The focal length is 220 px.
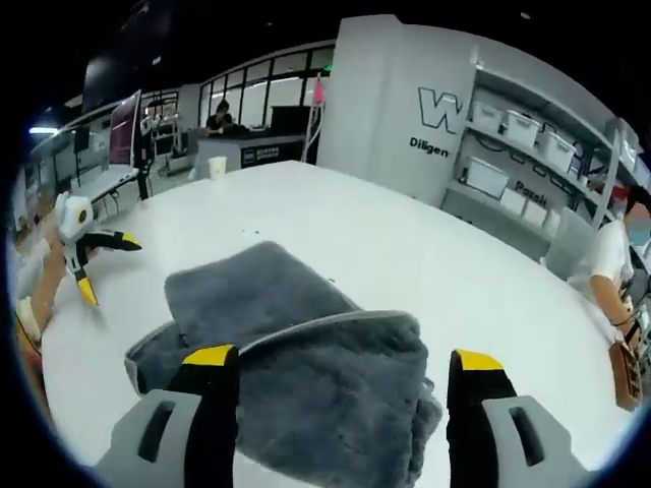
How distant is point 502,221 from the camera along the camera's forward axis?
1.70 metres

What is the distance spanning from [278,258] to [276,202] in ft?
0.90

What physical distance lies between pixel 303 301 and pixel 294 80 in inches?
166.03

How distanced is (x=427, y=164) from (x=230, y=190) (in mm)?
2172

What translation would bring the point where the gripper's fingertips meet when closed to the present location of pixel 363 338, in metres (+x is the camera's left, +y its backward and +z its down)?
(-0.018, -0.085, 0.034)

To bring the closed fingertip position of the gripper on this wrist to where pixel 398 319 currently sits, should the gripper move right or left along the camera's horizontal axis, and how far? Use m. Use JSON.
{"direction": "right", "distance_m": 0.052}

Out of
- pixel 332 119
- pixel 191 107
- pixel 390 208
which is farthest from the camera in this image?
pixel 191 107

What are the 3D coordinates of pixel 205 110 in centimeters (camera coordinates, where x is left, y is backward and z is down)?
(380.2, -439.4, -418.1)

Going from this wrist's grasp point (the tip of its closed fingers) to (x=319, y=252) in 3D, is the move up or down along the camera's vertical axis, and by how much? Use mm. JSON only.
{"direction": "up", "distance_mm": 56}

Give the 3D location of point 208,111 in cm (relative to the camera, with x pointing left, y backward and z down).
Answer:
(372.8, -442.2, -413.5)

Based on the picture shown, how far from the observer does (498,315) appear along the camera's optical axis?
32.6cm

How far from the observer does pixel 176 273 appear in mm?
265

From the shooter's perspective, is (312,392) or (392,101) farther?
(392,101)

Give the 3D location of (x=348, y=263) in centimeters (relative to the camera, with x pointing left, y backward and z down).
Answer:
(-2.3, -39.9, 2.0)

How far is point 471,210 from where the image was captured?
1.89 meters

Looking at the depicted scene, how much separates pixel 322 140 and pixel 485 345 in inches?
108.95

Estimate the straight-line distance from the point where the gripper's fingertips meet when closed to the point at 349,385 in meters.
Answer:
0.07

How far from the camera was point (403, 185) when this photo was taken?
7.720 feet

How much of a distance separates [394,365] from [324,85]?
292.3 cm

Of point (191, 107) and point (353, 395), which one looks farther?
point (191, 107)

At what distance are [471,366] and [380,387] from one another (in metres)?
0.12

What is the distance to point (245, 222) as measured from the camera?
0.47 metres

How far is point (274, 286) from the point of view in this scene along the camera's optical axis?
0.30m

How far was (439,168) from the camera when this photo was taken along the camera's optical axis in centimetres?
204.8

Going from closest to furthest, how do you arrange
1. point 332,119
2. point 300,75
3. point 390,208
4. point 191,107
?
point 390,208, point 332,119, point 300,75, point 191,107

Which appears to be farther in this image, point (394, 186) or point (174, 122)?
point (174, 122)

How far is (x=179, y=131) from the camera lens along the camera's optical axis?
10.746 ft
